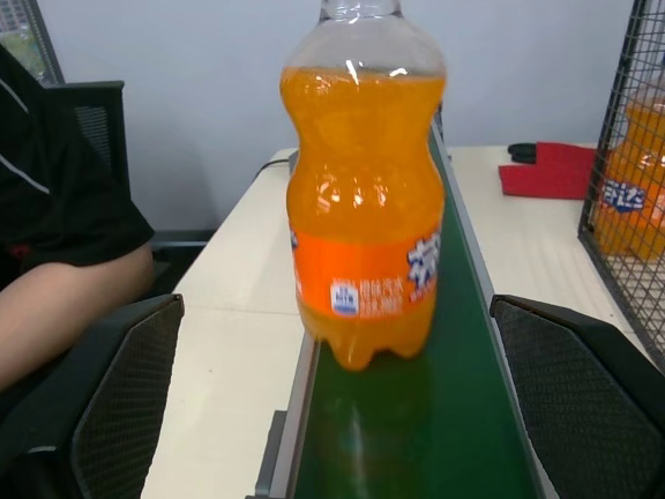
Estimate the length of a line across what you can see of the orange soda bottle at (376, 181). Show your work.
Actual size ≈ 5.7 cm
Opposite edges: (291, 181), (440, 181)
Apparent size = 440 - 291 = 149 px
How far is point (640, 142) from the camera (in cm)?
33.0
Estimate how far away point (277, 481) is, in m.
0.159
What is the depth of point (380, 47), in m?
0.146
